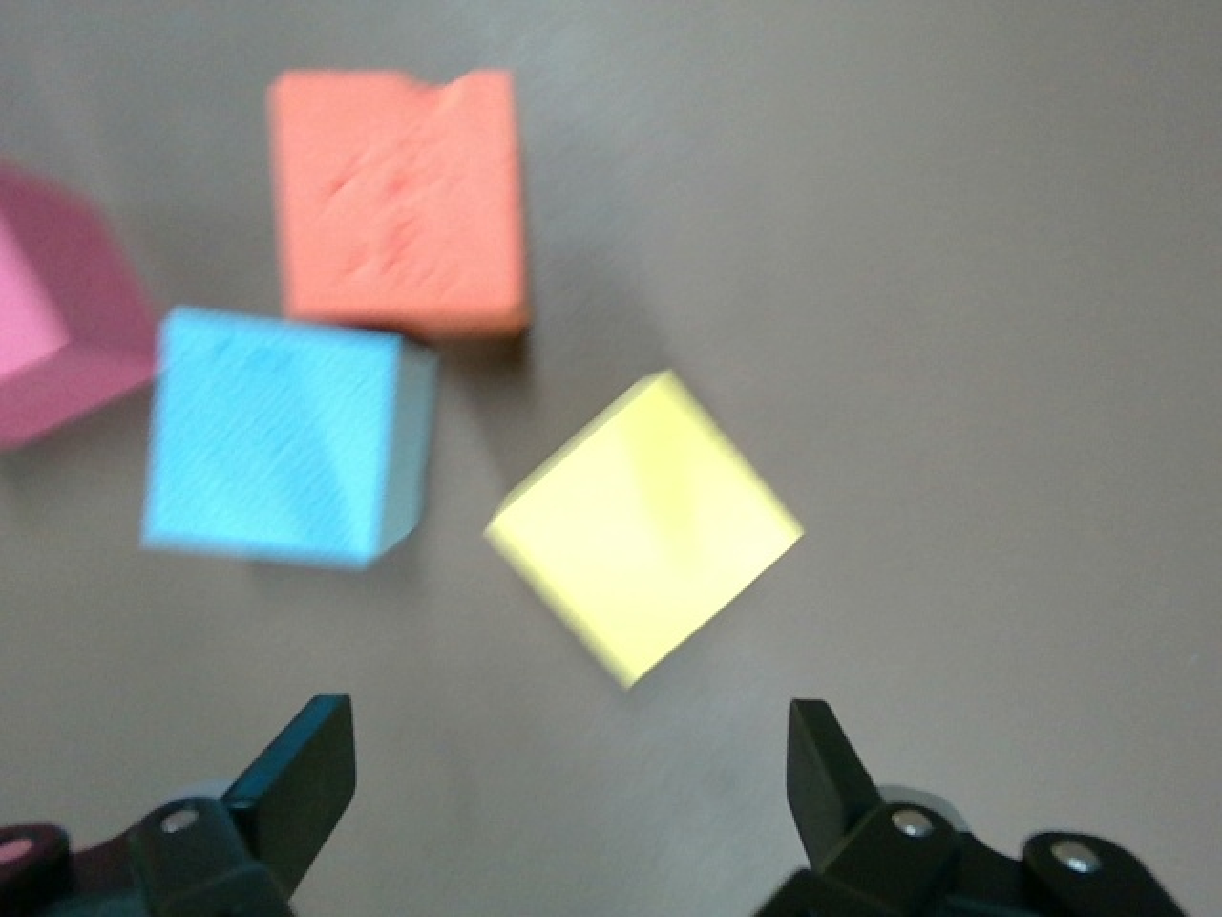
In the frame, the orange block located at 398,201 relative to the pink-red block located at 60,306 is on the right.
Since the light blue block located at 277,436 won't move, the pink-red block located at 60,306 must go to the right in the image to meet it.
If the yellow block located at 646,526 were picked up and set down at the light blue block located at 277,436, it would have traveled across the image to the left.
